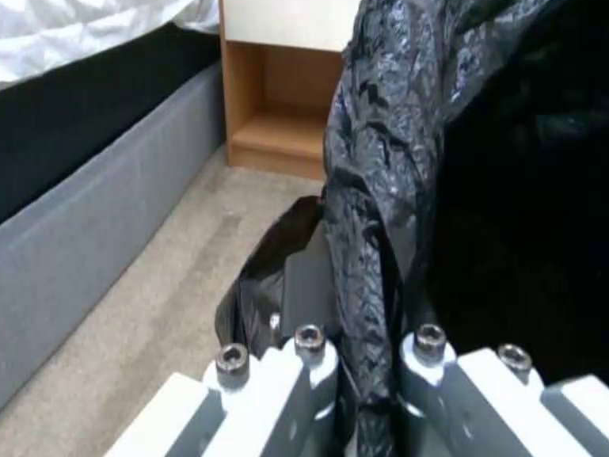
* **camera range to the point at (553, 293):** 21.9 cm
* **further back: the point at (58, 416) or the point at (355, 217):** The point at (58, 416)
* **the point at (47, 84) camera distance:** 62.5 cm
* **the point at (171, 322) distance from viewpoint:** 71.9 cm
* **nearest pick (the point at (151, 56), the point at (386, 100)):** The point at (386, 100)
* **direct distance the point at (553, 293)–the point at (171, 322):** 64.4 cm
